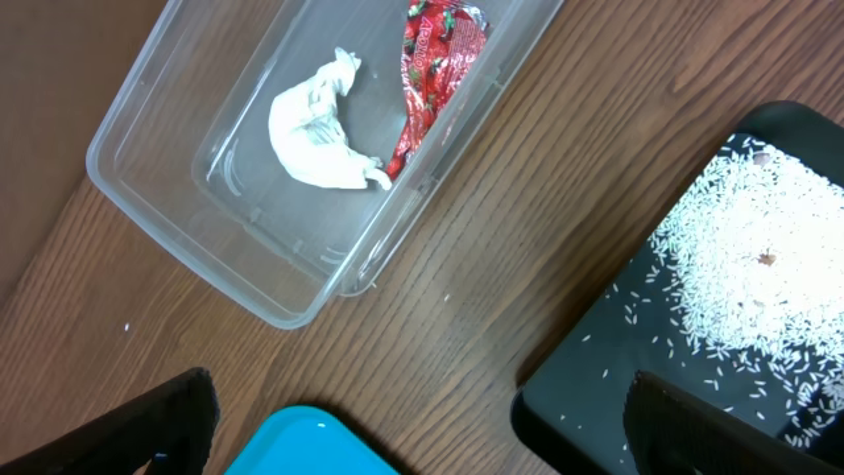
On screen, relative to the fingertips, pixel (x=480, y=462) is lower.
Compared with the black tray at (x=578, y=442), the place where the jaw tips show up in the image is higher.
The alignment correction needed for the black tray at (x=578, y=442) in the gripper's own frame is 12 centimetres right and 20 centimetres down.
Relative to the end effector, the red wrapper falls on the right.
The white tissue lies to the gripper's left.
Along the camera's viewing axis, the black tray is 32 centimetres out.
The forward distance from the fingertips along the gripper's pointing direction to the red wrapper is 25 centimetres.
